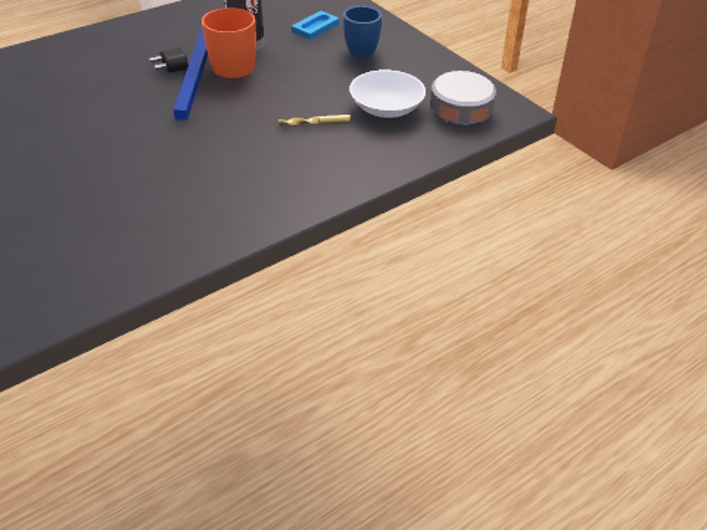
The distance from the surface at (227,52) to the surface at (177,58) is 3.0 in.
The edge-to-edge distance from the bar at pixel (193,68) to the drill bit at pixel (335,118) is 4.6 in.
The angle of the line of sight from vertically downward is 46 degrees.
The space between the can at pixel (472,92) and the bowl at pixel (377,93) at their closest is 0.3 in.
